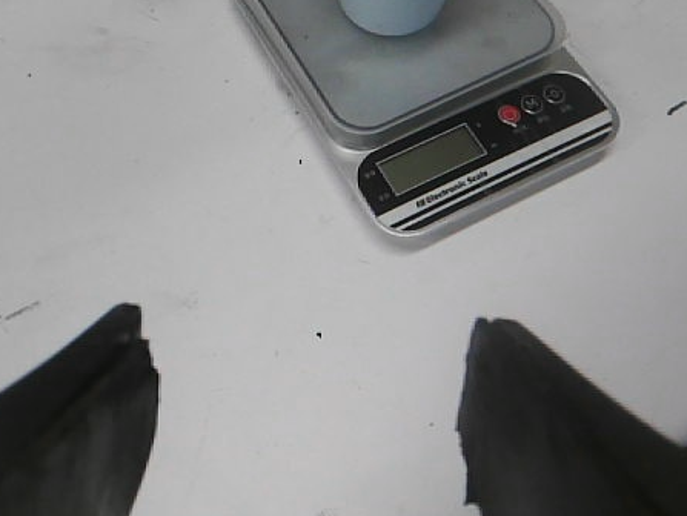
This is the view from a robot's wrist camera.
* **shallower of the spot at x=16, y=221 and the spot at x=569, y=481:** the spot at x=569, y=481
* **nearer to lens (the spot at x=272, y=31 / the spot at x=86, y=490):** the spot at x=86, y=490
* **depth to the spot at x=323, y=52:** 385 millimeters
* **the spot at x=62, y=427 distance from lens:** 85 millimeters
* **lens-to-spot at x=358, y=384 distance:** 356 millimeters
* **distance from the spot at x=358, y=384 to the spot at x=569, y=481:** 270 millimeters
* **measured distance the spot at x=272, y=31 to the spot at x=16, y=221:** 165 millimeters
